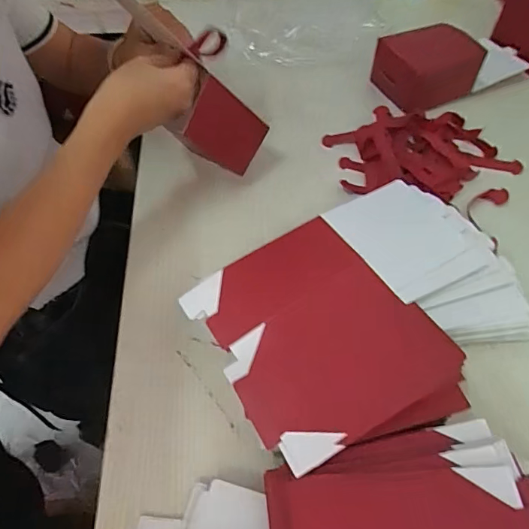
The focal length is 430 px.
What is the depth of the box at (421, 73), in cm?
59.6
